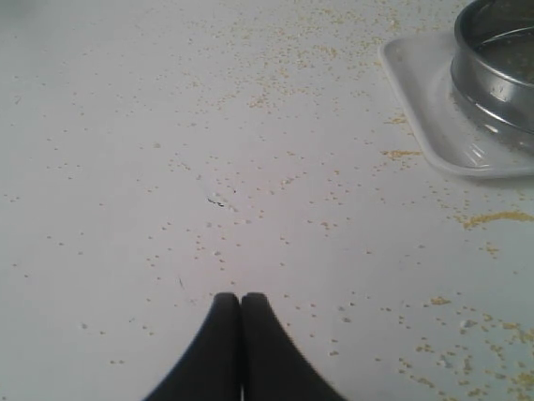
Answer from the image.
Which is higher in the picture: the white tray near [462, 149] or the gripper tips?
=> The white tray near [462, 149]
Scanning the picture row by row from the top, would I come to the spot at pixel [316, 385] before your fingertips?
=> No
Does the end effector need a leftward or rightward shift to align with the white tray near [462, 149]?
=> Right
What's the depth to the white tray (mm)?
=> 334 millimetres
